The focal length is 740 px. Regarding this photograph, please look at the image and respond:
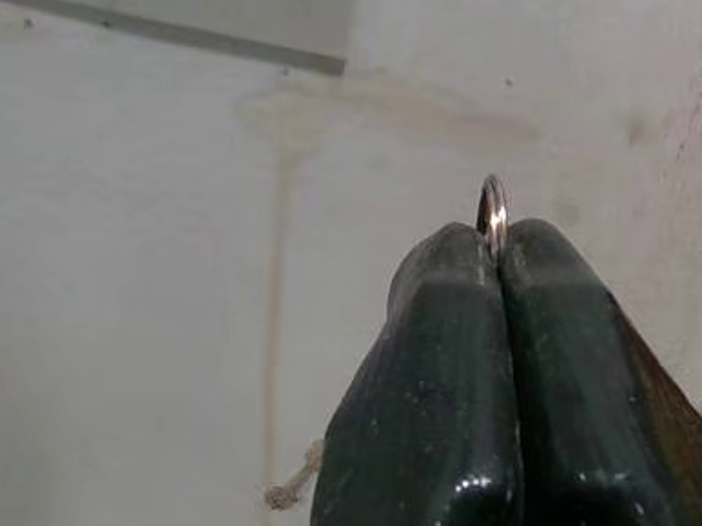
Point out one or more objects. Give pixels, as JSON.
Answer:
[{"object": "small metal key ring", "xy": [490, 204]}]

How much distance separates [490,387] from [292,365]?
478 millimetres

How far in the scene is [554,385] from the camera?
6.3cm

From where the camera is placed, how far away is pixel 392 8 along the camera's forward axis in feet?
1.36

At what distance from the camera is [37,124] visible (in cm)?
51.1

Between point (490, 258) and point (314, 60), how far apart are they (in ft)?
1.22

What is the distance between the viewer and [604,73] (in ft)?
1.32

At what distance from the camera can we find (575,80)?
407mm

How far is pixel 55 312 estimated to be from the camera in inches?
22.57

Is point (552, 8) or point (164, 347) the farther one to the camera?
point (164, 347)

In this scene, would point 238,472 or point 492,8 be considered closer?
point 492,8

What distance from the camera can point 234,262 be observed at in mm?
513

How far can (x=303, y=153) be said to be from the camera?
1.527 ft

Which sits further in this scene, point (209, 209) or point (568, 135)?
point (209, 209)

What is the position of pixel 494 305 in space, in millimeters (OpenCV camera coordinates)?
(14, 4, 73)

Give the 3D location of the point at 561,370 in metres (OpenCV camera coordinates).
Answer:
(0.018, 0.009, 0.064)

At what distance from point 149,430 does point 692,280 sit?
41.1 cm

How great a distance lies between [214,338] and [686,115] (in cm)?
34.7
